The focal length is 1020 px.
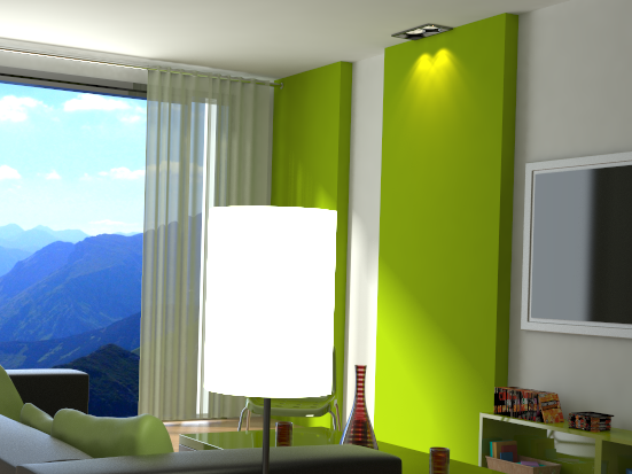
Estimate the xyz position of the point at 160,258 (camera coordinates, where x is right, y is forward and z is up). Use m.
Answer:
(-1.13, 7.32, -0.16)

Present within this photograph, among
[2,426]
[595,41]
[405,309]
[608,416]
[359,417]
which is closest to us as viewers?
[2,426]

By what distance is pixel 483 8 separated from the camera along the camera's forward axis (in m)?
5.89

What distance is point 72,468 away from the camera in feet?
7.69

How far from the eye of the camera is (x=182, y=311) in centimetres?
741

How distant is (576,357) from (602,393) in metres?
0.25

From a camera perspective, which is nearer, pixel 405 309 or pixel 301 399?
pixel 301 399

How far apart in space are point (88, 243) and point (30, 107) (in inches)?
75.5

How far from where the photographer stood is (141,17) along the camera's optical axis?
20.1ft

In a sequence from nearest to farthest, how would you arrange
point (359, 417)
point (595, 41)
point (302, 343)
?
point (302, 343) < point (359, 417) < point (595, 41)

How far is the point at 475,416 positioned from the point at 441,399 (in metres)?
0.31

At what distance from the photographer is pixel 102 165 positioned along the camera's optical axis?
13.2 metres

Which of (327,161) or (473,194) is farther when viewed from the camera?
(327,161)

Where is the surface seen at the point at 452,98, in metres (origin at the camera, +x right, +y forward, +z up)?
(0.82, 6.31, 0.84)

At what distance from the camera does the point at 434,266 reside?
6366 mm

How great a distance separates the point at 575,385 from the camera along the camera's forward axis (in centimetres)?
554

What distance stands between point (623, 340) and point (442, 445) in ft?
4.66

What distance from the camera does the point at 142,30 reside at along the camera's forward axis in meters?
6.43

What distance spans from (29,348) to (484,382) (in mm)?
8369

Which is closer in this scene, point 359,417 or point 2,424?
point 2,424

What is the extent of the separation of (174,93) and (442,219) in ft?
7.57

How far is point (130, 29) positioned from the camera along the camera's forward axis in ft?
21.0

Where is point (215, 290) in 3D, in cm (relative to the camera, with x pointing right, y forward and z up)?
(-22, 217, -12)
